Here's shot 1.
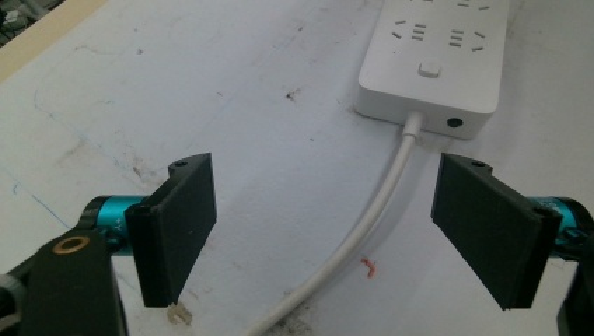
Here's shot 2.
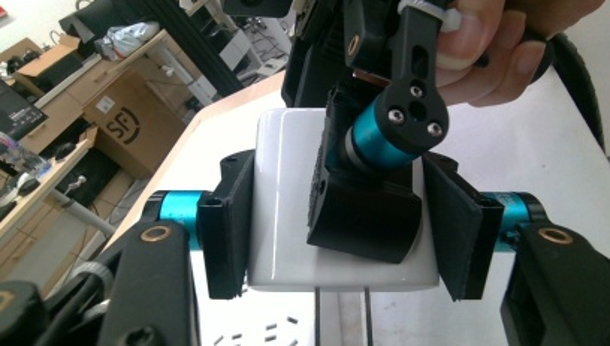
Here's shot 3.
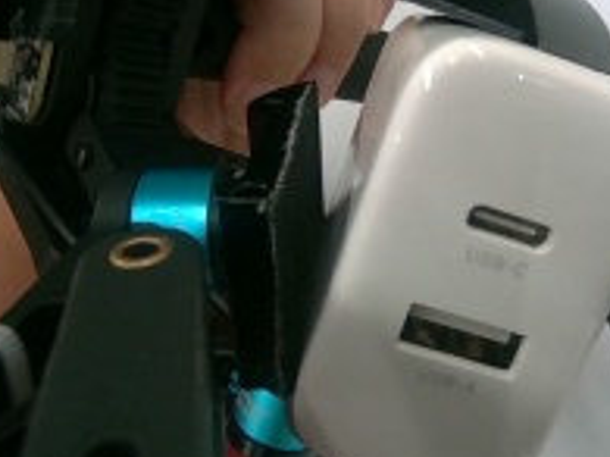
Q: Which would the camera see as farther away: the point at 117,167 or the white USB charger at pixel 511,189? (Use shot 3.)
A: point at 117,167
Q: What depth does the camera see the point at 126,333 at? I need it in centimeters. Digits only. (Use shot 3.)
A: 6.4
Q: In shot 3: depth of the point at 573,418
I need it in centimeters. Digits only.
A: 18.7
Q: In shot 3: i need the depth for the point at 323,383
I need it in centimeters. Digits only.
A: 8.7
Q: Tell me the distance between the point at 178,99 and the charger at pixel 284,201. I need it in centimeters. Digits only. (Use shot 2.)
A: 328.5
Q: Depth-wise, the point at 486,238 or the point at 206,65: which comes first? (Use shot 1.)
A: point at 486,238
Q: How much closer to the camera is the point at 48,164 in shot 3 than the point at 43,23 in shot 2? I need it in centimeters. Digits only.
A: 249.7
